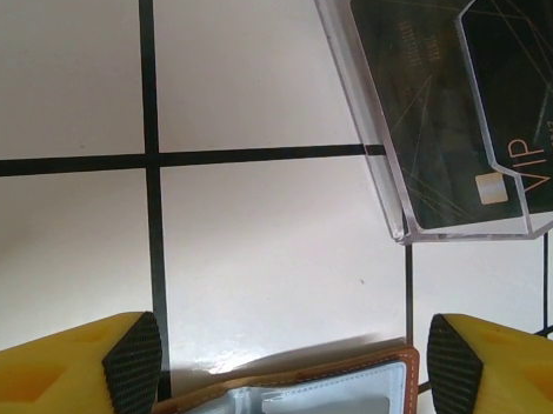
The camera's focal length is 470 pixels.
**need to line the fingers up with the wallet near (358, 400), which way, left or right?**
Right.

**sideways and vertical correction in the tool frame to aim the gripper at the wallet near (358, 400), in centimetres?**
Right: 2.3 cm; down: 7.2 cm.

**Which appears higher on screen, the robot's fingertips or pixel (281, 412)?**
The robot's fingertips.

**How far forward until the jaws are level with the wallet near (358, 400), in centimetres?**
3.9 cm.

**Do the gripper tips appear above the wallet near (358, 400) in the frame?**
Yes.

